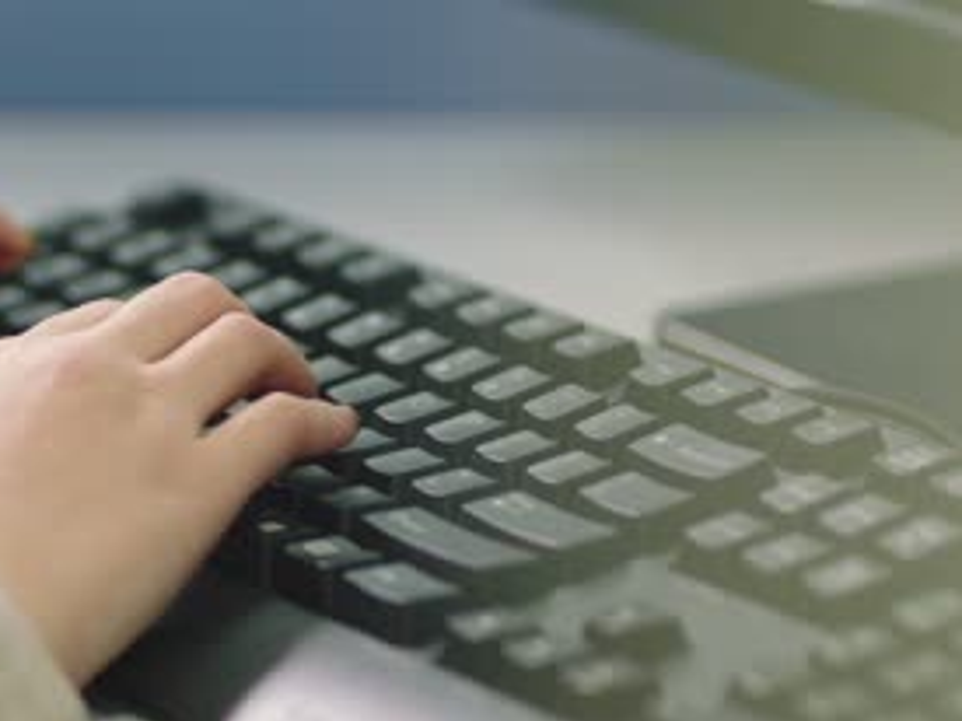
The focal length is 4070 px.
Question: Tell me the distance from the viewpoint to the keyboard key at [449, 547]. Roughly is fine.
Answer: Approx. 988 millimetres

